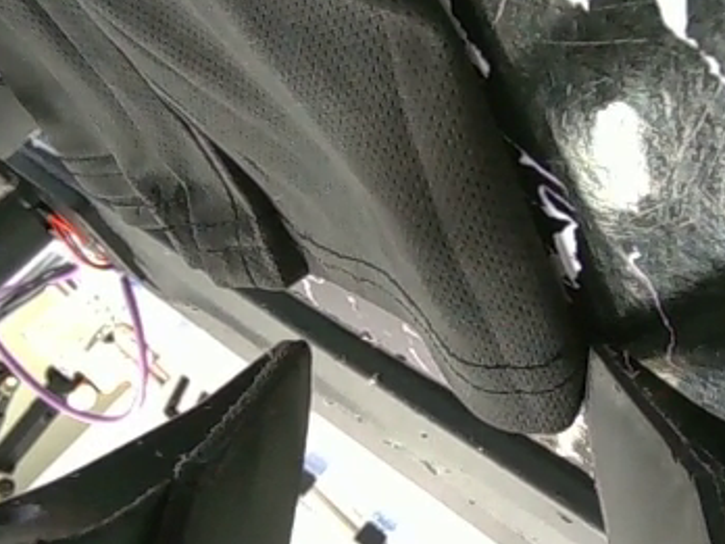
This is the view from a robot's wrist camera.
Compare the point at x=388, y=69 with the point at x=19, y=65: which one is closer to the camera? point at x=388, y=69
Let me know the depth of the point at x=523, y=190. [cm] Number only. 12.2
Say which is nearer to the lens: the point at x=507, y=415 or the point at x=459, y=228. point at x=459, y=228
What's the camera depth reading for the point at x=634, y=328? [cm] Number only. 13.1
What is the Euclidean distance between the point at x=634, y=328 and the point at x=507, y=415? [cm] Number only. 3.1
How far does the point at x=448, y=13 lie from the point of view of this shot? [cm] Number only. 10.1
